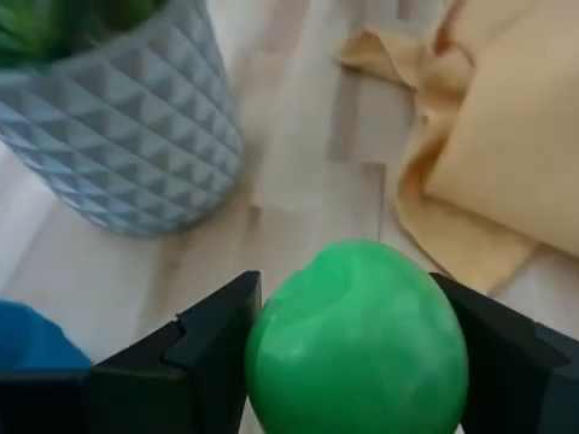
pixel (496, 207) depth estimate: 21.4 cm
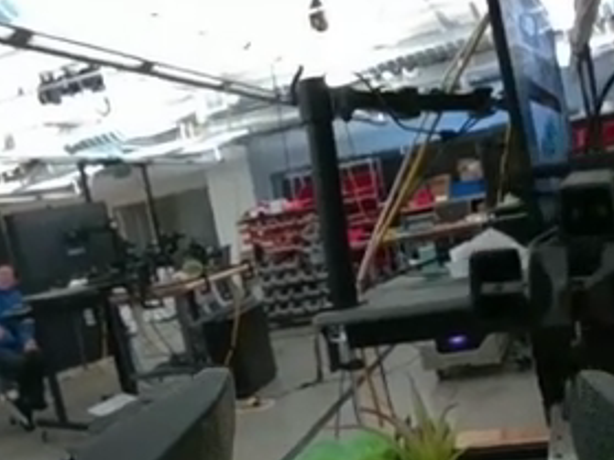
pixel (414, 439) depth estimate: 46.2 cm
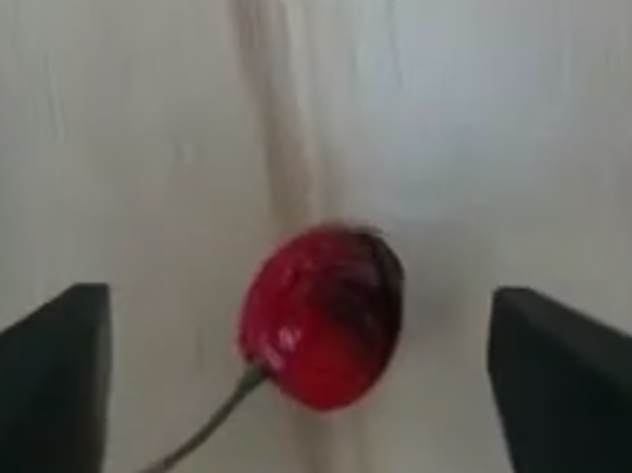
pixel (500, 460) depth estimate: 14.0 cm
